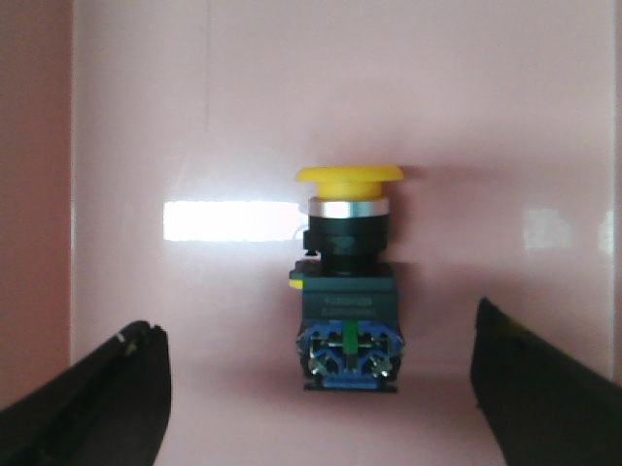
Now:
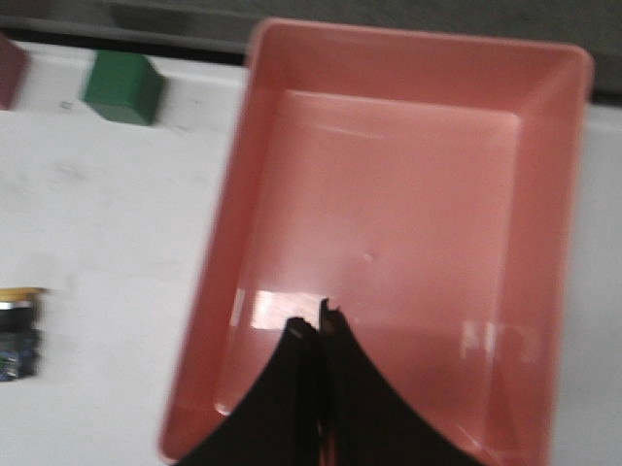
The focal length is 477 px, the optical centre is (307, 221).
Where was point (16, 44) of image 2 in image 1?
out of view
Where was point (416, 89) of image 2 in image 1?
out of view
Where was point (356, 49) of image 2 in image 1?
out of view
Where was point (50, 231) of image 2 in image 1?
out of view
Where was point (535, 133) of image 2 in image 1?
out of view
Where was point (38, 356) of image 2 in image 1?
out of view
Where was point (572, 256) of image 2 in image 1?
out of view
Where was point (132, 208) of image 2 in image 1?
out of view
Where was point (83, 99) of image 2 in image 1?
out of view
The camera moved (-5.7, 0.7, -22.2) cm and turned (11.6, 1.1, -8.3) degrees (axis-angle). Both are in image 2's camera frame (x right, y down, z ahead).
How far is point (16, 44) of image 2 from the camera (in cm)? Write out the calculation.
In image 1: out of view, so can't triangulate
Depth by eye ~ 45.8 cm
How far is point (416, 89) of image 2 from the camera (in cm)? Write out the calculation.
In image 1: out of view, so can't triangulate
Depth by eye ~ 40.5 cm
